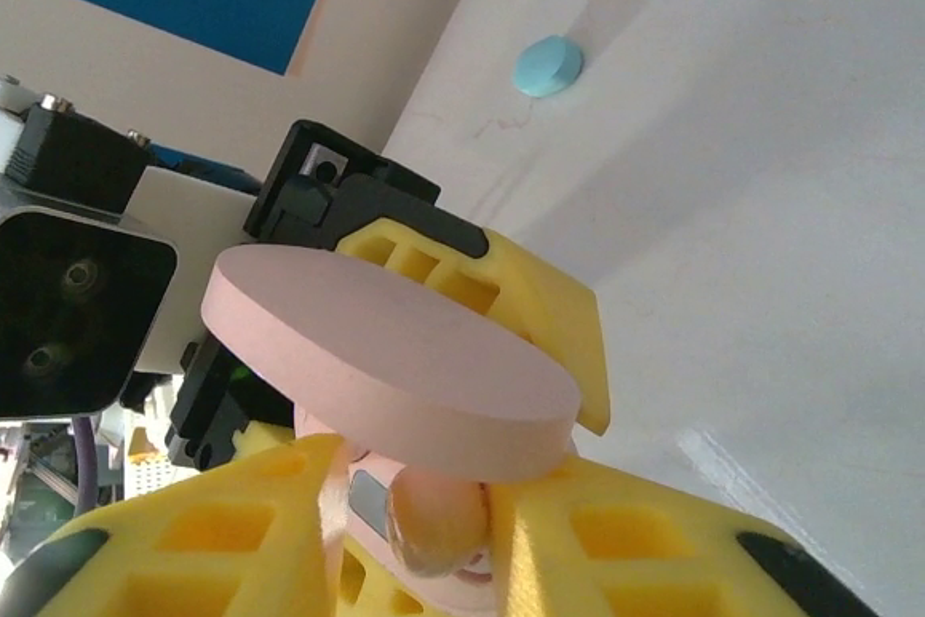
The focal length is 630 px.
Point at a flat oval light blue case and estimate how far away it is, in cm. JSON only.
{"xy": [548, 64], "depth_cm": 49.6}
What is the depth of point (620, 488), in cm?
7.2
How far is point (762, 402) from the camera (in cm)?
33.1
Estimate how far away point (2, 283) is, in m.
0.107
